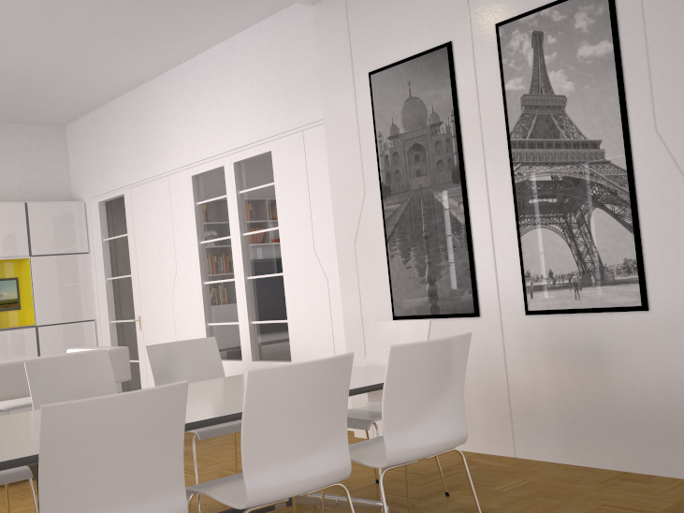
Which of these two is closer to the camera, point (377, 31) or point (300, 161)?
point (377, 31)

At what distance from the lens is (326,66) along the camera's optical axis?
6324mm

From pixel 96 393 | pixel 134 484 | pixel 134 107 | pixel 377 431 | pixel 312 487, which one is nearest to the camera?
pixel 134 484

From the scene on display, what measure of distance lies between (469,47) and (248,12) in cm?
240

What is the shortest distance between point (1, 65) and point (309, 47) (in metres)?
3.07

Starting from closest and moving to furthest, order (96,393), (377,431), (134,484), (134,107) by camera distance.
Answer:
(134,484)
(377,431)
(96,393)
(134,107)

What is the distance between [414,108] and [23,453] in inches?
146

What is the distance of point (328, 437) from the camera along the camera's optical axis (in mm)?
3020

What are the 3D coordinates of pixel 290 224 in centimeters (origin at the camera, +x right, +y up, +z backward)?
(-44, 27, -703)

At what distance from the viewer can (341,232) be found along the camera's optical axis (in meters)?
6.30

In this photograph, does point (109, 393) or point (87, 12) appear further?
point (87, 12)

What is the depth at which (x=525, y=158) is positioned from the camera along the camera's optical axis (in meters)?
4.98

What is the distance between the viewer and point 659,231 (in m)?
4.40

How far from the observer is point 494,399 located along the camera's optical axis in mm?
5280

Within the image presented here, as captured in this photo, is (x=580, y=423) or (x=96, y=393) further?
(x=580, y=423)

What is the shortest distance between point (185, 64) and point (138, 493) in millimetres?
6310

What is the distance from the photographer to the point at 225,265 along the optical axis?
7916mm

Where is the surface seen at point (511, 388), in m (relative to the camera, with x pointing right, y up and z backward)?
(1.04, -0.82, -5.18)

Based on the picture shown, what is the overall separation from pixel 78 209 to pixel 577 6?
710 centimetres

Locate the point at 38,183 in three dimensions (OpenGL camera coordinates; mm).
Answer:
(-3770, 902, -10161)

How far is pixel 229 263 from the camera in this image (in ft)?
25.8

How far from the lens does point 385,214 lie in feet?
19.4

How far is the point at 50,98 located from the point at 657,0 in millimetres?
6752
